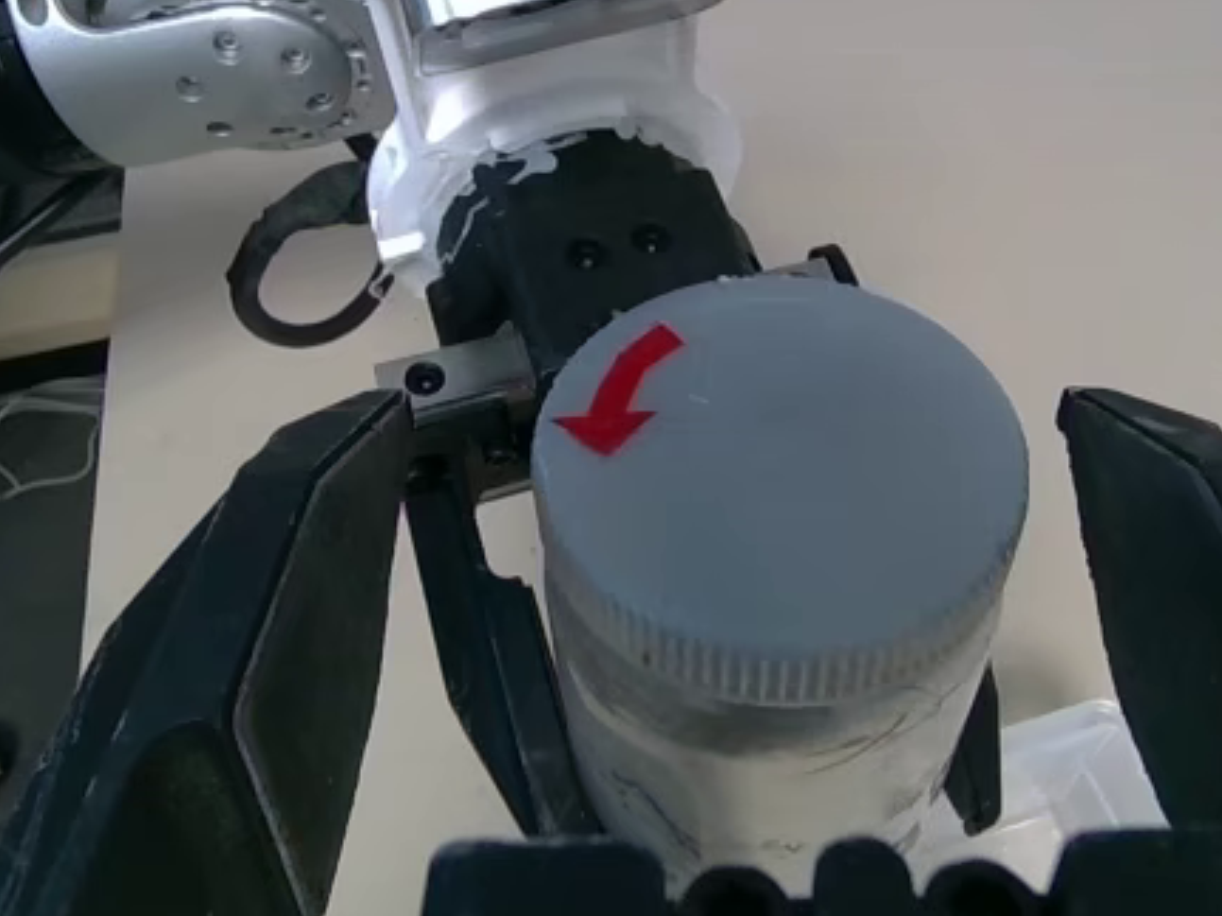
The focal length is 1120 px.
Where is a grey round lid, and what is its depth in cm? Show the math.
Pixel: (783, 466)
Edges: (537, 489), (1024, 489)
Size in pixels = 1024 - 537 = 487 px
Actual size ≈ 4.7 cm
Depth = focal length * actual size / size in pixels = 1120 * 4.7 / 487 = 10.8 cm
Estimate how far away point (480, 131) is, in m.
0.17
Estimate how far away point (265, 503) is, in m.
0.10
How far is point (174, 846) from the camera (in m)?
0.08
